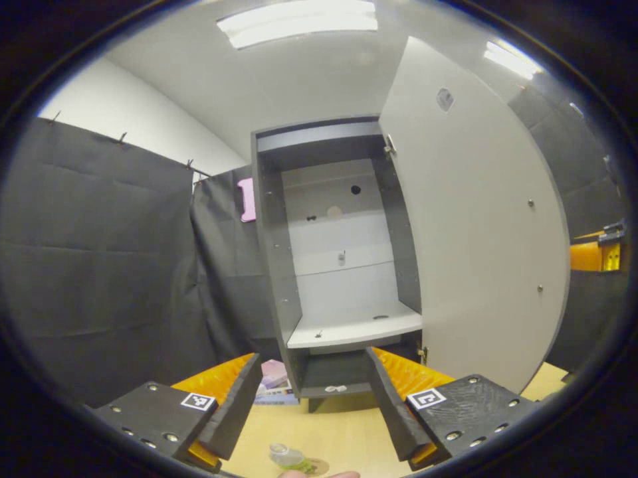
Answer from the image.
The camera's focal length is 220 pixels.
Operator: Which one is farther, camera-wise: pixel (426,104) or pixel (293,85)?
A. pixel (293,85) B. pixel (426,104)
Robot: A
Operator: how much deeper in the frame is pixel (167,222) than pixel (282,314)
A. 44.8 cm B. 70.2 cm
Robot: A
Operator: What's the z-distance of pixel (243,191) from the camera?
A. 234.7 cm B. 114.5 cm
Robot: B
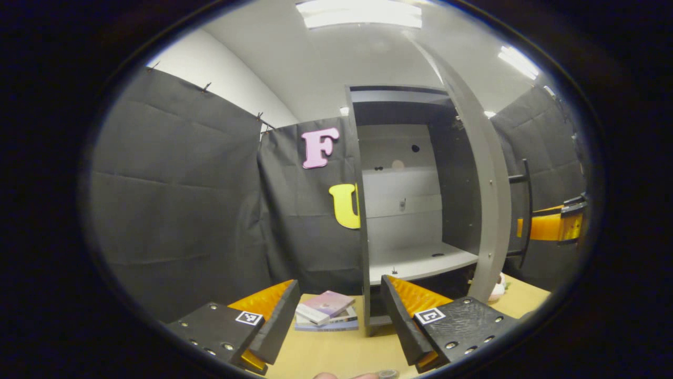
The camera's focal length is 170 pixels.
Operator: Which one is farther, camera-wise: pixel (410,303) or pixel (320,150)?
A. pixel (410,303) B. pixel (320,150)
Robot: B
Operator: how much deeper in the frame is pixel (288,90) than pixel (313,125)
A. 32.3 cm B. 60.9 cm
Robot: B
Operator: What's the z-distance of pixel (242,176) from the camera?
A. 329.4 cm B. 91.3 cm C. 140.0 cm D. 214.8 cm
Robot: B
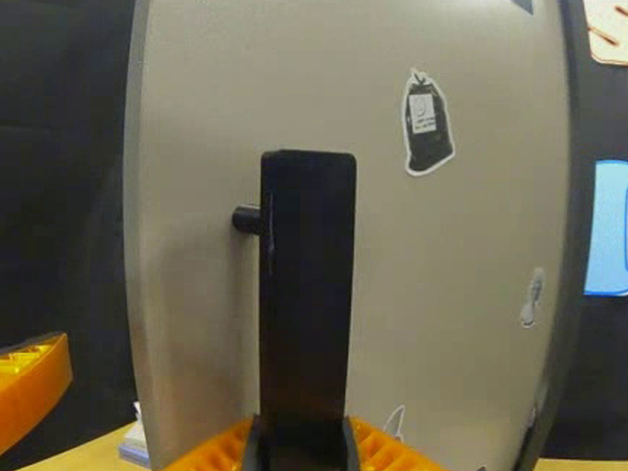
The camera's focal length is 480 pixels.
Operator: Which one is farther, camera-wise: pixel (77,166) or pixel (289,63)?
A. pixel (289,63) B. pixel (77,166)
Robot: B
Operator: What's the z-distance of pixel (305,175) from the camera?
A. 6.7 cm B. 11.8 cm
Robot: B
